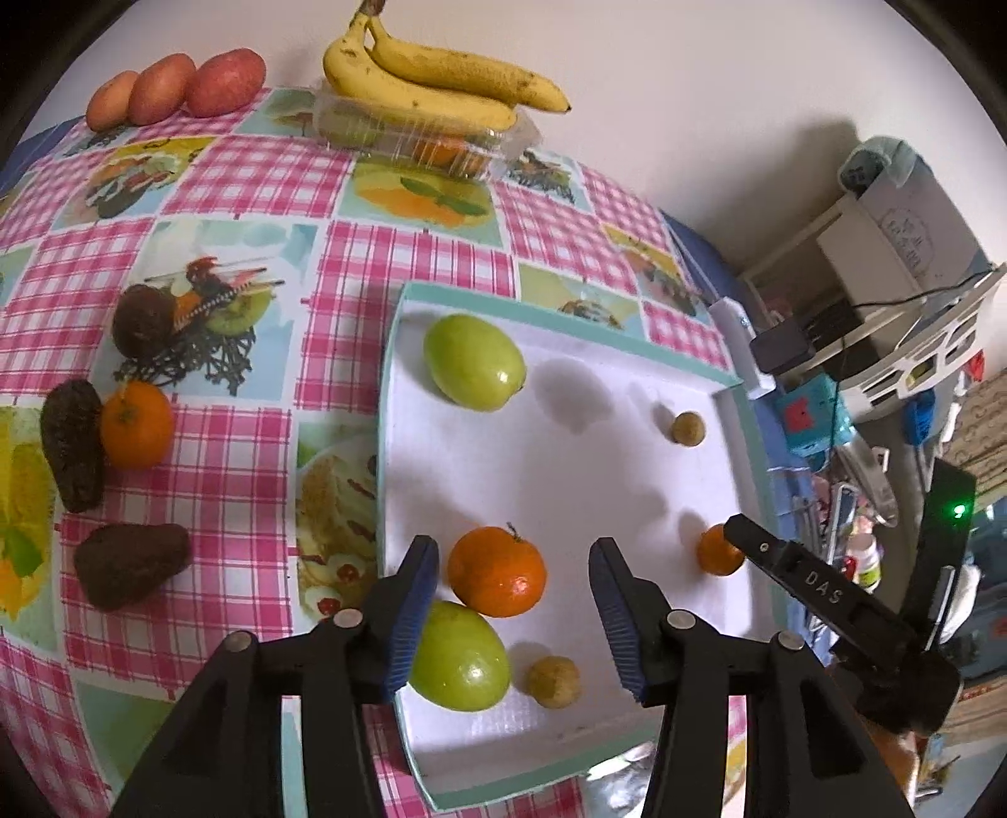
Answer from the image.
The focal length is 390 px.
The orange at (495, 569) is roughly 38mm across.
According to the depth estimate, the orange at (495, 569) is 135mm from the camera.
